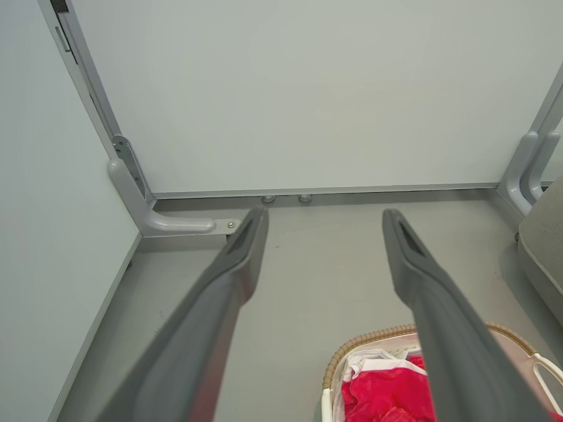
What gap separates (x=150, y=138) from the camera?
69.1 centimetres

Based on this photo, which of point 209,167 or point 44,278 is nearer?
point 44,278

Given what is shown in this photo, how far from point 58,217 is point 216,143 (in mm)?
350

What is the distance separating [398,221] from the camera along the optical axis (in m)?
0.102

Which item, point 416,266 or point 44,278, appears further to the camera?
point 44,278

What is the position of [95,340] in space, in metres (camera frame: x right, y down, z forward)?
(-0.359, 0.252, 0.575)

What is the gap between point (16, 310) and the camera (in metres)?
0.356

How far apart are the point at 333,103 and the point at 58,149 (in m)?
0.497

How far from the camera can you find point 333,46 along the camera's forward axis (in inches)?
21.92

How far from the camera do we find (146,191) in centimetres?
77.8

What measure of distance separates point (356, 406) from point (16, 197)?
511mm

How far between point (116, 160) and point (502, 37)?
802mm

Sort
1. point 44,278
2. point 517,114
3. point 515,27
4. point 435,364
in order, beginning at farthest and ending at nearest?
1. point 517,114
2. point 515,27
3. point 44,278
4. point 435,364

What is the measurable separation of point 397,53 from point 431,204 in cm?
45.2

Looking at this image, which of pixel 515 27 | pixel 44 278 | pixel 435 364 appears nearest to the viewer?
pixel 435 364

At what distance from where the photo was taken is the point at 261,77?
60.0 centimetres

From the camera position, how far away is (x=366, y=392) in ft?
1.212

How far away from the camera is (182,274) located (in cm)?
68.8

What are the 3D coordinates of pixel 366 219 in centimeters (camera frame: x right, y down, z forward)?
(24.0, 2.3, 78.7)

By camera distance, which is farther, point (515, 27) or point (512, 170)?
point (512, 170)

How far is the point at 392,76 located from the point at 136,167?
0.625m

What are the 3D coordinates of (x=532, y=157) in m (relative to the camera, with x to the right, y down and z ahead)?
(0.680, -0.149, 0.689)

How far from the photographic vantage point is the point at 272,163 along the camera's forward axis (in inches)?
28.60
